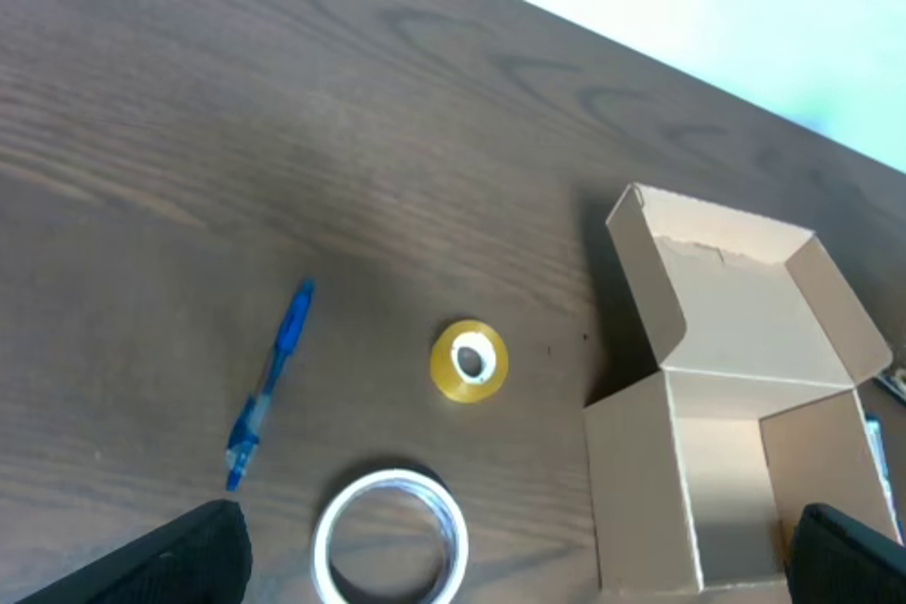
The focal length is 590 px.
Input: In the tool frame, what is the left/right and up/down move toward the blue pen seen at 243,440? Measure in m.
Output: 0.157 left / 0.138 down
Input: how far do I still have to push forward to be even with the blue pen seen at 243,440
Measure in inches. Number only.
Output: 8.1
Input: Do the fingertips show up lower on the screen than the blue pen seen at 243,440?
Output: yes
